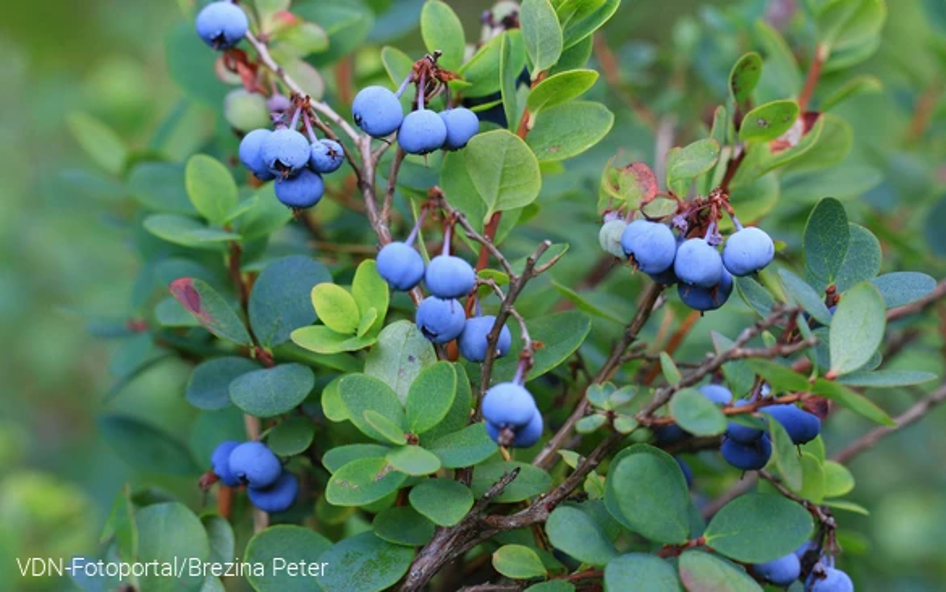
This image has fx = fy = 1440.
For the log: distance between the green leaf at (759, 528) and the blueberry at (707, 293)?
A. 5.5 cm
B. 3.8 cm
B. 3.8 cm

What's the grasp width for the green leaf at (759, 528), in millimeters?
11 mm

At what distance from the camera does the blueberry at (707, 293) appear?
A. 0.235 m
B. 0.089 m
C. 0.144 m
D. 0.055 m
A. 0.235 m

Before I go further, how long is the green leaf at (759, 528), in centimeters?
1.7 cm

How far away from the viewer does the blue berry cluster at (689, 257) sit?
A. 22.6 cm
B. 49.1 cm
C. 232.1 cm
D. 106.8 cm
A. 22.6 cm

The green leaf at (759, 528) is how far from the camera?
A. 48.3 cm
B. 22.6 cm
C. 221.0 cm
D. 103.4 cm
B. 22.6 cm

